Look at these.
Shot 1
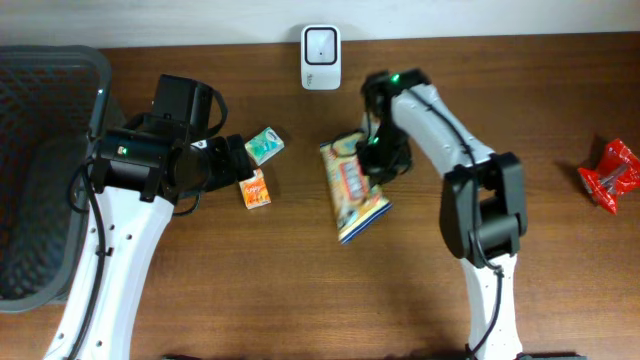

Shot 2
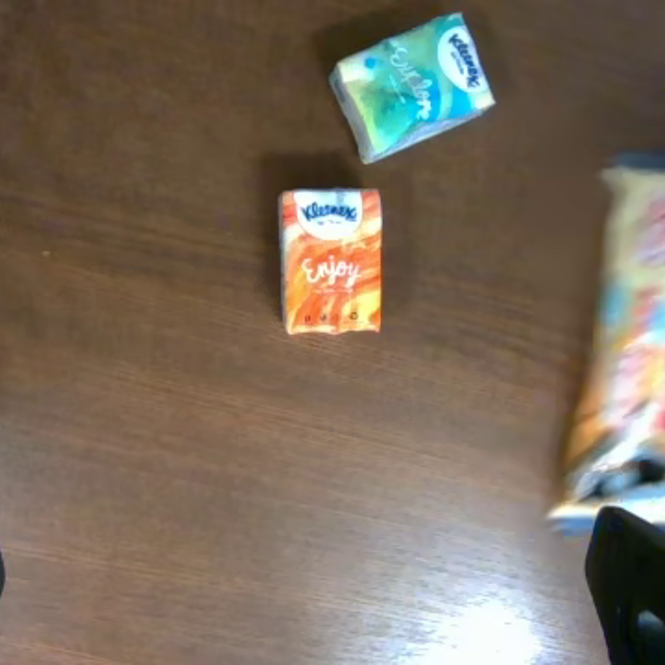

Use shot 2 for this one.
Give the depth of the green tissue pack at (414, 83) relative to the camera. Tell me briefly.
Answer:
30.7 centimeters.
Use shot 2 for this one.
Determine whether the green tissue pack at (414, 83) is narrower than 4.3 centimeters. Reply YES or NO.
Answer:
NO.
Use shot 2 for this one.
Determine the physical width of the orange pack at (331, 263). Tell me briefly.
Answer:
Around 5.2 centimeters, I'd say.
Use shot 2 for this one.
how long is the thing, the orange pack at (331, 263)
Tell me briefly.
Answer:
About 7.3 centimeters.
